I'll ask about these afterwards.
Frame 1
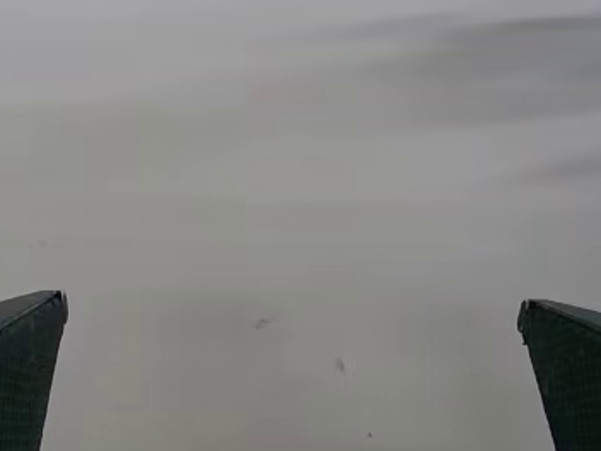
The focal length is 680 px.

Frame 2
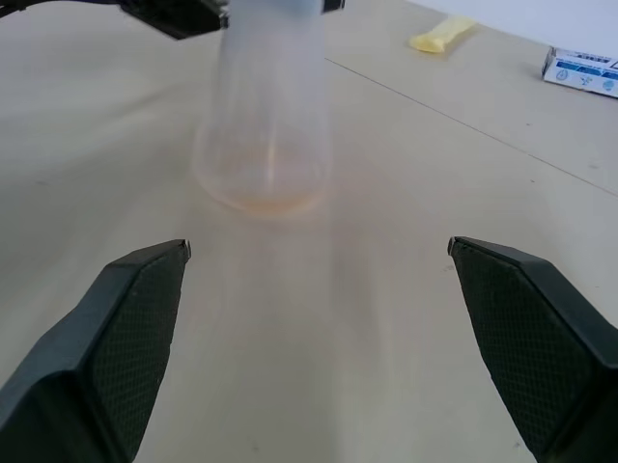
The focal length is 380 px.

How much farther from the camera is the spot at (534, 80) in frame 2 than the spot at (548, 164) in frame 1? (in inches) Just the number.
10.8

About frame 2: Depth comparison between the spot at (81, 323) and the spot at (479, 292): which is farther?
spot at (479, 292)

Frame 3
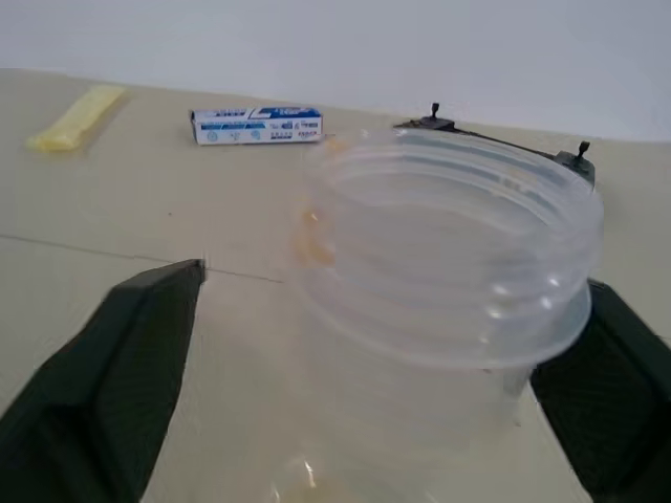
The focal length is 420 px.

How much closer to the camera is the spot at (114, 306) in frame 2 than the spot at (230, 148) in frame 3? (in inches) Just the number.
17.5

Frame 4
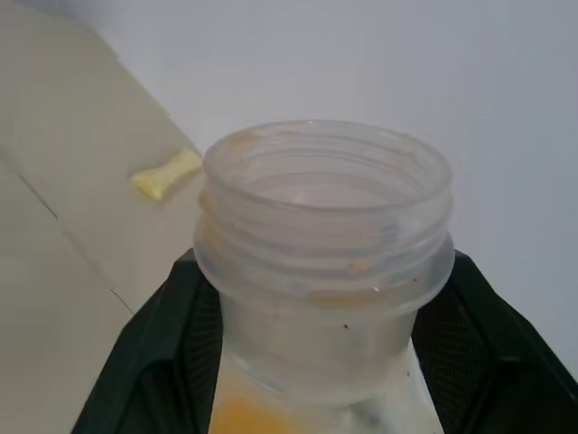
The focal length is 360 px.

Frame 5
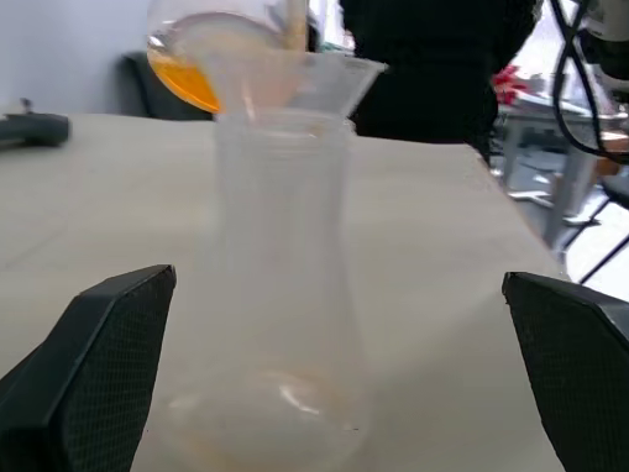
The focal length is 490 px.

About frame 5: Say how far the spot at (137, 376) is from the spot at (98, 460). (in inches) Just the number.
0.6

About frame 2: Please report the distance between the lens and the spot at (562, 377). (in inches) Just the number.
2.4

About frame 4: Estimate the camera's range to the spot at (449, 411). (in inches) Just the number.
2.7

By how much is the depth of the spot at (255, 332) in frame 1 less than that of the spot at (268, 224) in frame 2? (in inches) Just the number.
3.4

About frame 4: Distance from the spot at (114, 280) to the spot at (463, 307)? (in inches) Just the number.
13.8

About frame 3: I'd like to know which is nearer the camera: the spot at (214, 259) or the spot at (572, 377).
spot at (572, 377)

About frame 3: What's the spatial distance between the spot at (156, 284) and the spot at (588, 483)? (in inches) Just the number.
3.3

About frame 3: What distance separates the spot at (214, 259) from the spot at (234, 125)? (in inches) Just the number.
9.3

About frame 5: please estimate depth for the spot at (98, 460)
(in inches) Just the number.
2.5

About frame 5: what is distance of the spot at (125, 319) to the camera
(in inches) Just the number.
2.9

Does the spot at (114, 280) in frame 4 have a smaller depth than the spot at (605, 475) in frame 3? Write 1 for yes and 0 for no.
0

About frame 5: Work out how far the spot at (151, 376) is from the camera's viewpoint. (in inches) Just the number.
3.4

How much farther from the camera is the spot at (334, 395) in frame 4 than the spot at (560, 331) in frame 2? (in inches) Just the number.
0.8

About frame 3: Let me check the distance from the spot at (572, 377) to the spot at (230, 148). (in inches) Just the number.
19.2

